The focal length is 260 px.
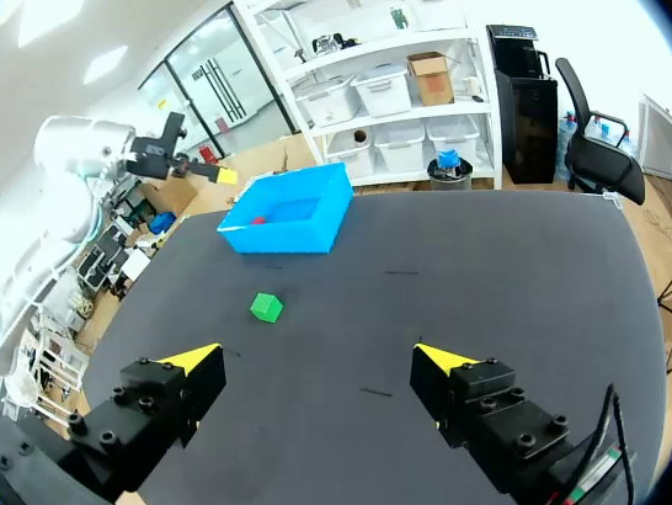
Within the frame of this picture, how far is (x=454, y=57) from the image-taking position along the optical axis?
1.18 meters

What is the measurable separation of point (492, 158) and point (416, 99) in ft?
1.81

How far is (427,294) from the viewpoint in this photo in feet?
0.99

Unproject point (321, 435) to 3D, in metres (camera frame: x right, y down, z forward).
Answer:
(-0.014, 0.194, 0.227)

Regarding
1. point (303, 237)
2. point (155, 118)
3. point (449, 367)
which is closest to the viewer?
point (449, 367)

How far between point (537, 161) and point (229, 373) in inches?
69.96

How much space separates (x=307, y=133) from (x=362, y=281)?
1407mm

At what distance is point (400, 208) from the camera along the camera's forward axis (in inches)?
16.94

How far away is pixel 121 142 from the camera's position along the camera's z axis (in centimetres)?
27.0

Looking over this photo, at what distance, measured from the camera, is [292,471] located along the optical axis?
0.20 meters

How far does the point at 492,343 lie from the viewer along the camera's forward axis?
0.754ft

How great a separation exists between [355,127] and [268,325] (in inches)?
51.22

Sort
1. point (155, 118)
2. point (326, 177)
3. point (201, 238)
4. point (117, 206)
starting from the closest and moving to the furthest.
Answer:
point (326, 177)
point (201, 238)
point (117, 206)
point (155, 118)

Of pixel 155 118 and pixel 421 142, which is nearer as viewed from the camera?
pixel 421 142

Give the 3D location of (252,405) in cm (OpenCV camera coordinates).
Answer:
(-10.4, 19.3, 27.6)

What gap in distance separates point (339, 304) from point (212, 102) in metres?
4.26

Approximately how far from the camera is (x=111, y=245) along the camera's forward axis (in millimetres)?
2072

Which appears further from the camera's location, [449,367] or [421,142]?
[421,142]

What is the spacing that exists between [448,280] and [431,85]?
1.20 m

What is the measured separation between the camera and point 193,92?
123.25 inches

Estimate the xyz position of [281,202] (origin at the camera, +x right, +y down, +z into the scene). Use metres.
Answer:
(-0.125, -0.115, 0.582)

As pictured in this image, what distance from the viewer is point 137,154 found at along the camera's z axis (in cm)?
28.6

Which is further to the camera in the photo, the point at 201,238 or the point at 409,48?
the point at 409,48
